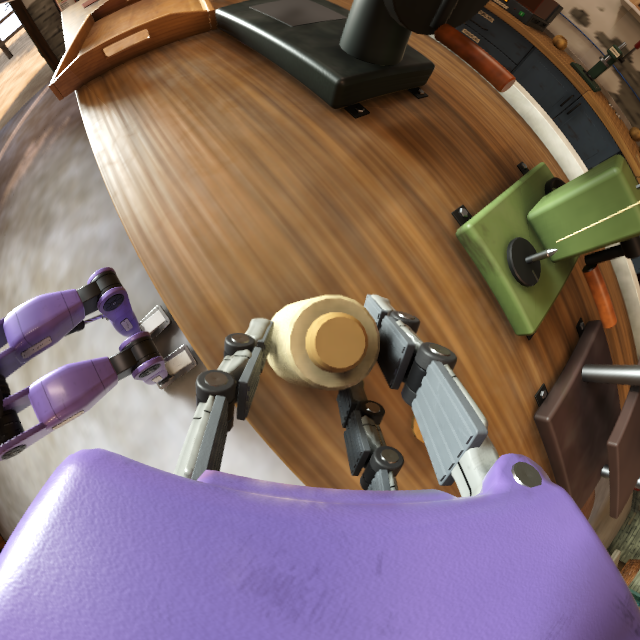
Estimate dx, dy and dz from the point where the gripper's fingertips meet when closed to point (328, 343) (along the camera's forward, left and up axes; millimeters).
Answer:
(-56, -7, 14)

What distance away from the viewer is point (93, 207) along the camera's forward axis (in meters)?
1.00

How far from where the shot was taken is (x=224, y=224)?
0.748ft

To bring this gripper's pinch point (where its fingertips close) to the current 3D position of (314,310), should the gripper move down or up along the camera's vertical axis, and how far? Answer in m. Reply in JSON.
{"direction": "up", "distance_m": 0.025}

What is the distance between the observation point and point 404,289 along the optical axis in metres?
0.24

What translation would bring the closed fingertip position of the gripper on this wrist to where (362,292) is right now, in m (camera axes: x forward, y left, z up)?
(0.093, -0.042, 0.046)

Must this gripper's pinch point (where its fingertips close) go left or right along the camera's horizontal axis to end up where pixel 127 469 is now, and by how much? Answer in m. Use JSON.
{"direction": "left", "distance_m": 0.019}

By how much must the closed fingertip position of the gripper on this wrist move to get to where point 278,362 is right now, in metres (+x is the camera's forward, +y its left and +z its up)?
(-0.005, 0.017, -0.001)

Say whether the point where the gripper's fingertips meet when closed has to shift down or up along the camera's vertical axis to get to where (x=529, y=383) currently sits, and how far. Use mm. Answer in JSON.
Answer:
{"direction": "down", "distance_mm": 55}

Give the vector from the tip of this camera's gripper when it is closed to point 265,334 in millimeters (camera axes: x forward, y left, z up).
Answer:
(-7, 24, 14)

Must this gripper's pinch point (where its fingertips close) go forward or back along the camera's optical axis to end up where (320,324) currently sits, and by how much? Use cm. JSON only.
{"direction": "back", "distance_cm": 5.6}

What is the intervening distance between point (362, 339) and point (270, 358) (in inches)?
4.24

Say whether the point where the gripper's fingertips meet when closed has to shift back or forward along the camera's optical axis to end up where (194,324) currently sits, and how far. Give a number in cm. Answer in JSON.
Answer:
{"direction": "forward", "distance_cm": 7.2}

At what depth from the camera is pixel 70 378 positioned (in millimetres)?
393

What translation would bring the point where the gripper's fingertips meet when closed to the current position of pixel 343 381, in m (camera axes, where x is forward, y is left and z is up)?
(-0.047, -0.013, -0.001)

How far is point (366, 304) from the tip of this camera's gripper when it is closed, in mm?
44

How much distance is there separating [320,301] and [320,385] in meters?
0.03

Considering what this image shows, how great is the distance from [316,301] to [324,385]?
3.1 centimetres

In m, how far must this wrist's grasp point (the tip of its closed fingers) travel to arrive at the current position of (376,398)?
0.11

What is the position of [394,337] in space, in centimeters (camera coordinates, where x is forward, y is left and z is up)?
(10.4, -2.9, -0.7)
